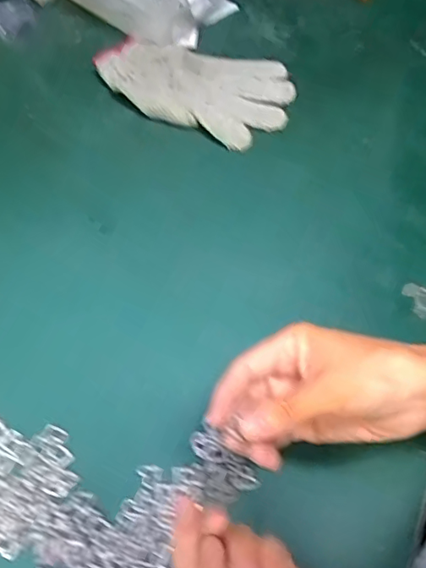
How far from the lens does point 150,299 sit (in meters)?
0.449

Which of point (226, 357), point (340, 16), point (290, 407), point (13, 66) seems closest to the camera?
point (290, 407)

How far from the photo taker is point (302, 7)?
2.210 ft

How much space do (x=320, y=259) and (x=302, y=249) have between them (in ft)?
0.060

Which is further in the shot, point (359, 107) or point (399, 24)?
point (399, 24)

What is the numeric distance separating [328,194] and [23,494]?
35.0cm

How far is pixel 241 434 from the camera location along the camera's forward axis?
268mm

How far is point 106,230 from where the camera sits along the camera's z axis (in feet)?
1.501

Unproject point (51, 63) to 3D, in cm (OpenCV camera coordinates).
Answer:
(-18.0, -24.5, 60.1)

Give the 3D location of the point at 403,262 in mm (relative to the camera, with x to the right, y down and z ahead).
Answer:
(163, -18, 458)

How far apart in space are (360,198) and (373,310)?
4.40 inches

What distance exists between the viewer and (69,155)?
1.668ft

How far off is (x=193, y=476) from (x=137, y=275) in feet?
0.584

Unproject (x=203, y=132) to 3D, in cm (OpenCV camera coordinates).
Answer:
(-1.0, -15.0, 53.4)

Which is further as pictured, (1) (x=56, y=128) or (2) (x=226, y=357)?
(1) (x=56, y=128)

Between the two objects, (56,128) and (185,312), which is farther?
(56,128)

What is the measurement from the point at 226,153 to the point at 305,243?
127mm

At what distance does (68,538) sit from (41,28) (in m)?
0.576

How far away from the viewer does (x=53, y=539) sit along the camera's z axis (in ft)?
1.050

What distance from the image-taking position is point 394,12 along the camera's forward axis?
2.188 ft

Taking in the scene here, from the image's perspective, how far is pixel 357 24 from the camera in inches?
25.48

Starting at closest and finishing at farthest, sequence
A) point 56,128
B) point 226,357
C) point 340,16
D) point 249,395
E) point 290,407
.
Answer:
point 290,407 < point 249,395 < point 226,357 < point 56,128 < point 340,16

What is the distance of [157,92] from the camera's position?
55.4 cm
